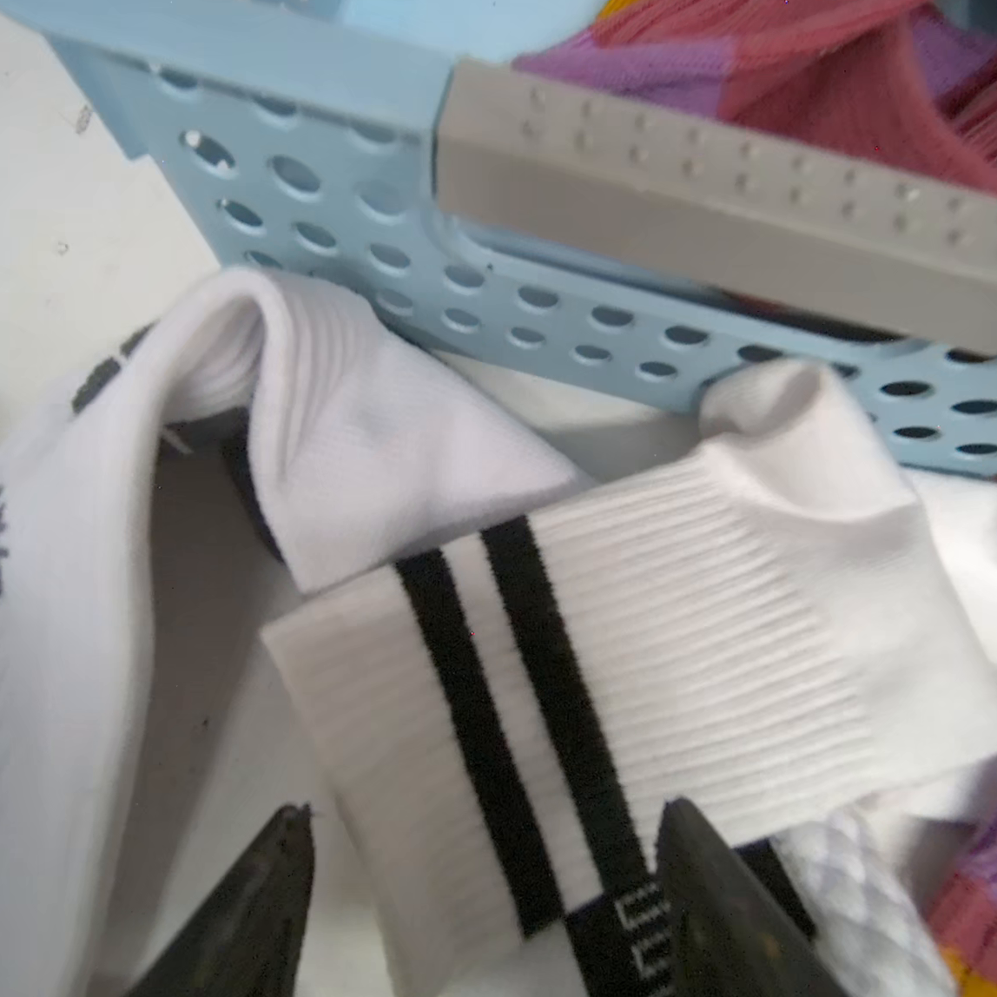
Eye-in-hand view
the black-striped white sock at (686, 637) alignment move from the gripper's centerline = Right: 4.1 cm, up: 1.2 cm.
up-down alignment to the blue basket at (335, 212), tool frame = Up: 8.3 cm.
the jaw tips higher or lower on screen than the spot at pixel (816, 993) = Higher.
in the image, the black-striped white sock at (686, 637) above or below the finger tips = Above.
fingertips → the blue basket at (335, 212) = 10.0 cm.
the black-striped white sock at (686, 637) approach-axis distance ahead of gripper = 3.0 cm.
